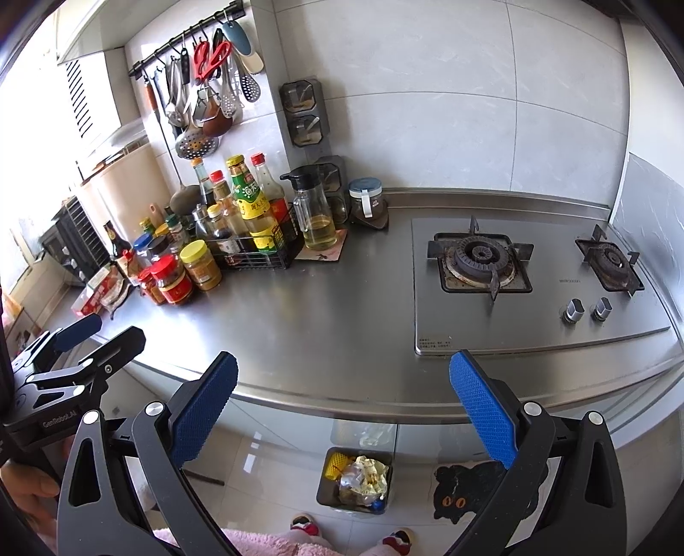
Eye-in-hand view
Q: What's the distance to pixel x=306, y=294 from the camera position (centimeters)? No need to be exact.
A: Around 53 cm
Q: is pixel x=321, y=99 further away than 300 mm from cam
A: Yes
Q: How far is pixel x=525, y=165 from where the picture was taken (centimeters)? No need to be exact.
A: Around 57 cm
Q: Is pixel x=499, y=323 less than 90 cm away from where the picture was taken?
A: Yes
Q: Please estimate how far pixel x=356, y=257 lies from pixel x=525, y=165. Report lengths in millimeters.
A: Around 568 mm
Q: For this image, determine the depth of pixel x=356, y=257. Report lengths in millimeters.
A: Around 592 mm
